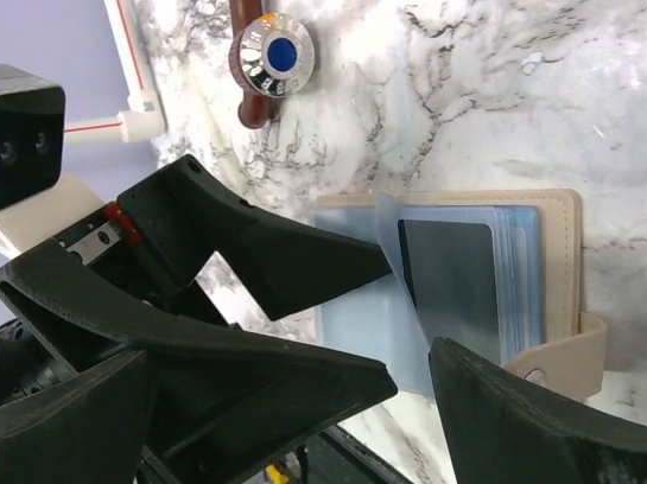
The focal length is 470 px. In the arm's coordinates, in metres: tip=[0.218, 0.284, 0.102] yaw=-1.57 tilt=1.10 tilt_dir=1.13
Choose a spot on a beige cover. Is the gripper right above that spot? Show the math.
Beige cover: at (568, 362)
Going straight down, the gripper lands at: (292, 348)
Gap right in the image ≈ 0.051 m
Gap up in the image ≈ 0.003 m
Image right, in the arm's axes = (cos(yaw), sin(yaw)) = (cos(-1.57), sin(-1.57)) = (0.001, -1.000)
Image up, in the arm's axes = (-sin(yaw), cos(yaw)) = (1.000, 0.001)
Move = gap right · image right + gap up · image up = 0.051 · (0.001, -1.000) + 0.003 · (1.000, 0.001) = (0.003, -0.051) m
New position = tip + move = (0.218, 0.284) + (0.003, -0.051) = (0.221, 0.233) m
Distance to move = √(0.003² + (-0.051)²) = 0.051 m
Lined up (within 0.02 m)? 0.051 ≥ 0.02, so no
